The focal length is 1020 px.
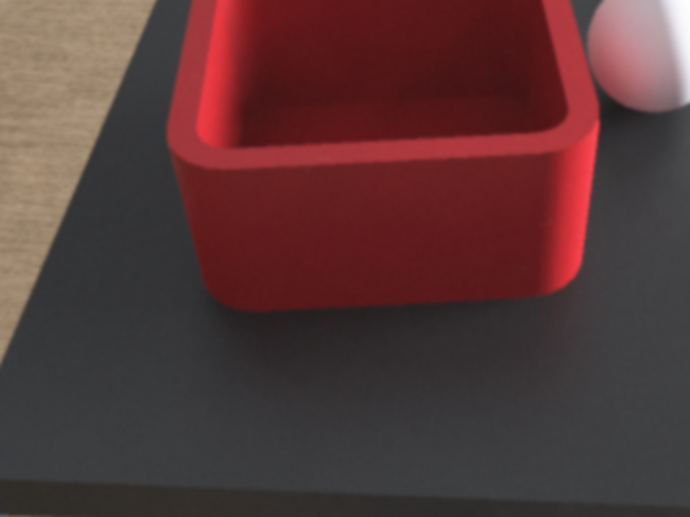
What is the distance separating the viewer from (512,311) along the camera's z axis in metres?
0.272

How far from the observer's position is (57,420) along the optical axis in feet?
0.848

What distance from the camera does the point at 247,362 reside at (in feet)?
0.875

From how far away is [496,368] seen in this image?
0.259 metres

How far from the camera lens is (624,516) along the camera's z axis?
233 millimetres

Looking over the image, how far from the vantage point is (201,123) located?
10.26 inches

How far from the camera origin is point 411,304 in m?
0.276

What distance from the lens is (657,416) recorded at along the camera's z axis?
24.5 centimetres
